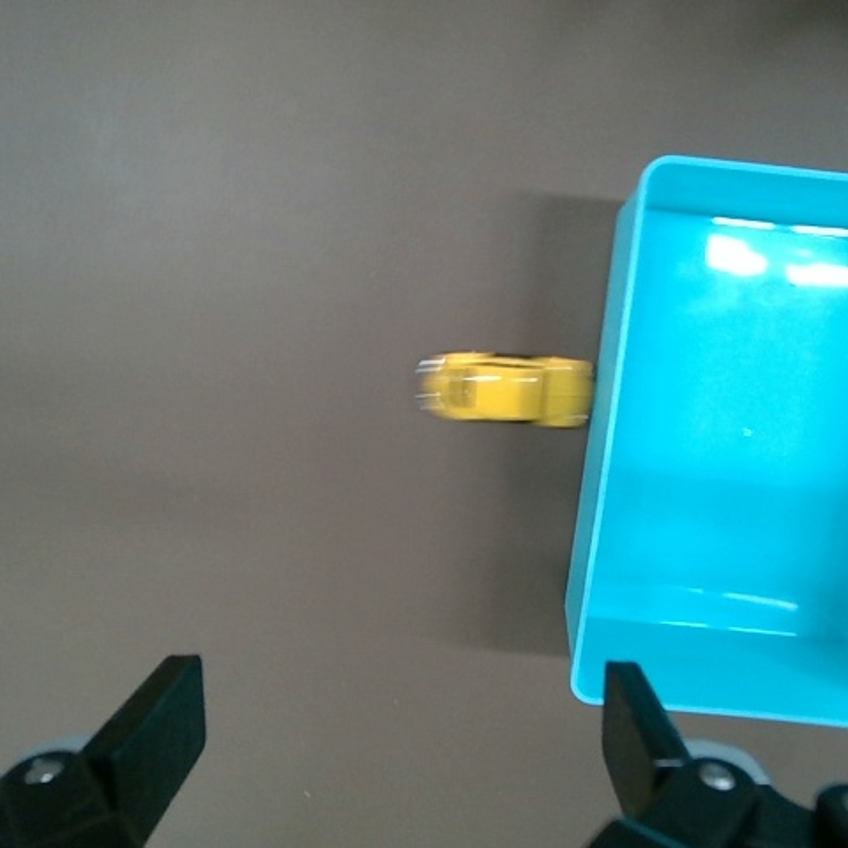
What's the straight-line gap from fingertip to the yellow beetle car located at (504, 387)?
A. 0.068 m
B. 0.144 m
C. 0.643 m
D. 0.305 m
D. 0.305 m
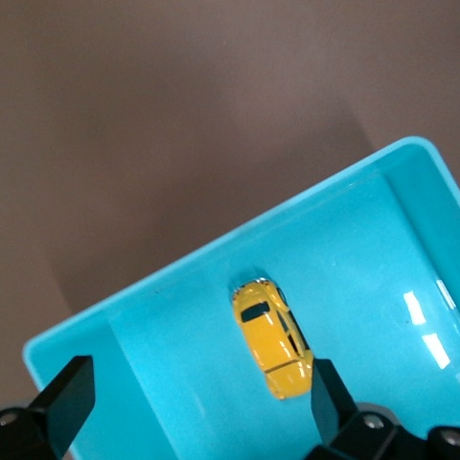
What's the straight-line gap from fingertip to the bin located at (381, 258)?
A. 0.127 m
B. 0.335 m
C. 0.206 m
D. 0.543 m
C. 0.206 m
